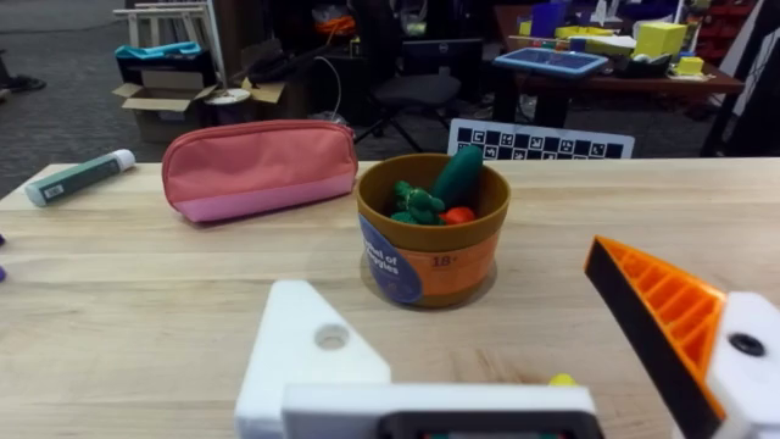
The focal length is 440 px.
**Does the pink pouch at [260, 165] measure less than 30 cm from side to side? Reply YES or NO.**
YES

